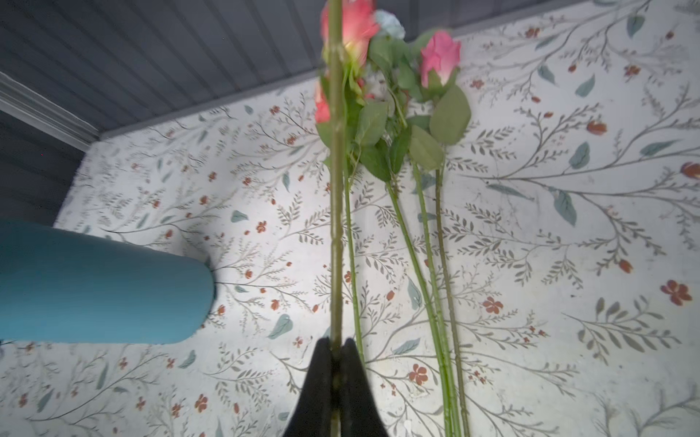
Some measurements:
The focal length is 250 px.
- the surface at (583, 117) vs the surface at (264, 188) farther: The surface at (264, 188)
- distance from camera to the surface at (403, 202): 286 millimetres
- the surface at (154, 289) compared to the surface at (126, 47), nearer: The surface at (154, 289)
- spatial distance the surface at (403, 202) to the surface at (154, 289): 278 millimetres
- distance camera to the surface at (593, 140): 245 millimetres
